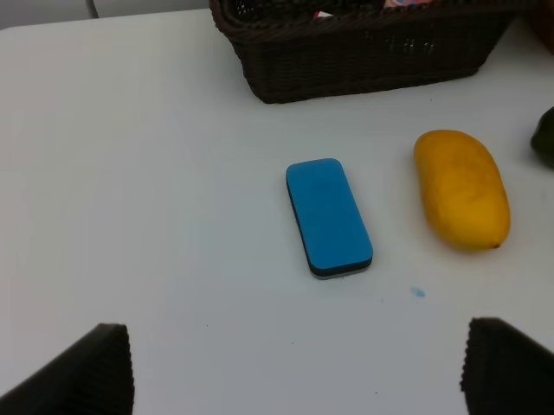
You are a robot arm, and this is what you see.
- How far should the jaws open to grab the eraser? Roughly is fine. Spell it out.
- five centimetres
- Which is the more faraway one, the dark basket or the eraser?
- the dark basket
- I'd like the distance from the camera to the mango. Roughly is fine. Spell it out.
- thirty-nine centimetres
